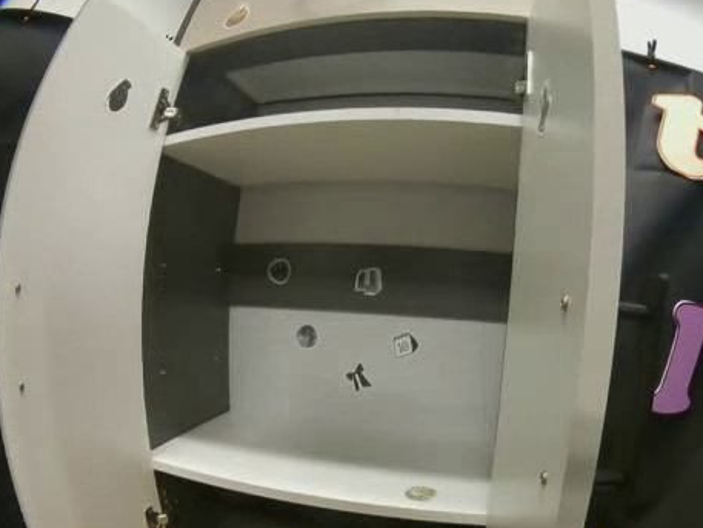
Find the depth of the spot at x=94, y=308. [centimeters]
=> 54.0
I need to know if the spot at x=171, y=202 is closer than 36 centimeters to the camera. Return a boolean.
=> False
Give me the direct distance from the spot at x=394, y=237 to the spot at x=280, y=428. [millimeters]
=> 389
